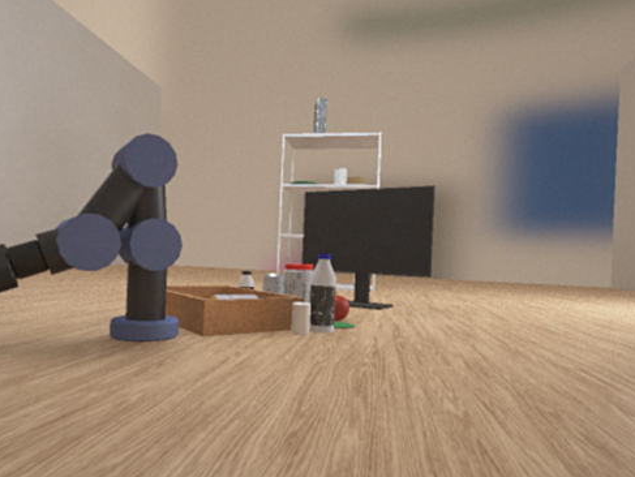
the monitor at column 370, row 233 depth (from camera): 165.3 cm.
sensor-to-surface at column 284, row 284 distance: 112.6 cm.
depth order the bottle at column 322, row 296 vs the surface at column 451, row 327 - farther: The surface at column 451, row 327.
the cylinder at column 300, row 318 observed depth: 94.6 cm.
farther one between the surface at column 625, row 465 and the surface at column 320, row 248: The surface at column 320, row 248.
